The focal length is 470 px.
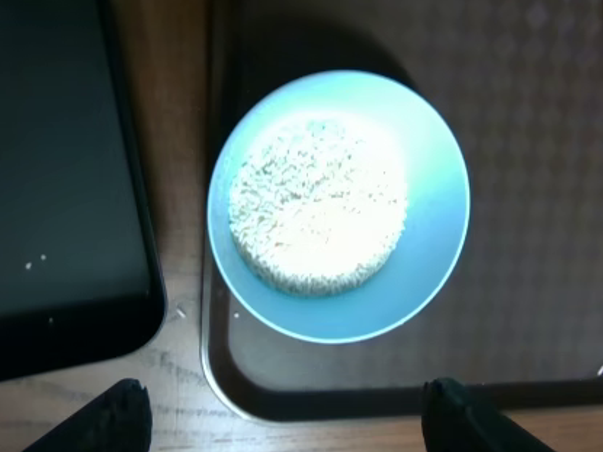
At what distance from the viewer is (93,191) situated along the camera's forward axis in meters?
0.229

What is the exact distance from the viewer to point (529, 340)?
0.301m

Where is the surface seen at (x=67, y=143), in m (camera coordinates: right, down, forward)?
(-0.113, -0.040, 0.223)

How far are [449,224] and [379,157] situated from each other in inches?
1.97

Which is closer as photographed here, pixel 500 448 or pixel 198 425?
pixel 500 448

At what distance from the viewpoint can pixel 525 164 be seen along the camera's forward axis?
28.2cm

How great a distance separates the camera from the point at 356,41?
249 millimetres

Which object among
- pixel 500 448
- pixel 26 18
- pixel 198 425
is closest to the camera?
pixel 500 448

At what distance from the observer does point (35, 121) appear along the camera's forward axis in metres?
0.218

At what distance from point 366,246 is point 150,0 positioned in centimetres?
16.2

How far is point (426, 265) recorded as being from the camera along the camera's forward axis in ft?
0.776

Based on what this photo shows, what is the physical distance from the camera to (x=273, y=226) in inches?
9.44

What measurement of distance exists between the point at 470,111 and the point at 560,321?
0.485 ft

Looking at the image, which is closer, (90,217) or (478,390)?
(90,217)

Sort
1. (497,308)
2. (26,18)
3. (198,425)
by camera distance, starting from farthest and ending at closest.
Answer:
1. (497,308)
2. (198,425)
3. (26,18)

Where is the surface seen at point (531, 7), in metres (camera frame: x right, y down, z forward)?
(0.127, -0.121, 0.268)

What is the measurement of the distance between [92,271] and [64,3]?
127 mm

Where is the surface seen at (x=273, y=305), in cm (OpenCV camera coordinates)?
(-1.4, 3.8, 22.6)

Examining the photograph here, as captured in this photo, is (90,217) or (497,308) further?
(497,308)

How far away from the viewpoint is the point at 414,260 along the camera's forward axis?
9.59 inches

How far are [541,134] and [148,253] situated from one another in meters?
0.232

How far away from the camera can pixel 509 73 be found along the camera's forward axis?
0.271 meters
